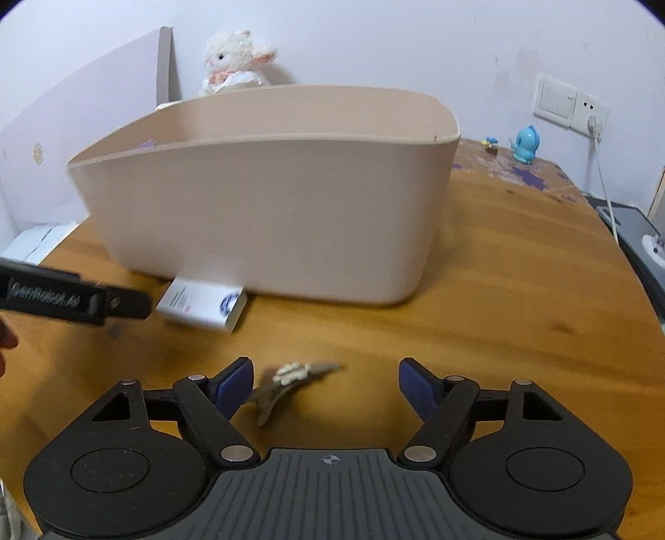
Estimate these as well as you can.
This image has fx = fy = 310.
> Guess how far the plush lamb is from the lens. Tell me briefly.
42.6cm, roughly.
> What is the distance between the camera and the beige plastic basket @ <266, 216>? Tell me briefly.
That's 15.6cm.
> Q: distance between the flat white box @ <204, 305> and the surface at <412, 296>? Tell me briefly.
About 14.8cm.
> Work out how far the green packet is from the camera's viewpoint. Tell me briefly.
I don't see any green packet in this image.
